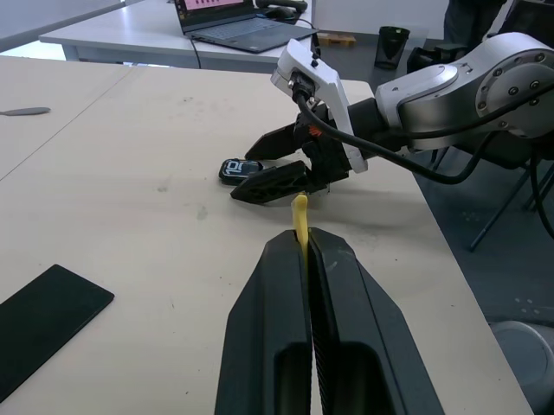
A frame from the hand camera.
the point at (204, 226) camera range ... 10.9 in
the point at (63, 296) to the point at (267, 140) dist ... 8.6 in
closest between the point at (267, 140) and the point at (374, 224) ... the point at (374, 224)
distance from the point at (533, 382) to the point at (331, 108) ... 11.1 in
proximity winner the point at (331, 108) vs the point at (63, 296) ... the point at (63, 296)
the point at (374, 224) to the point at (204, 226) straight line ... 5.6 in
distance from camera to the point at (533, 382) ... 11.1 in
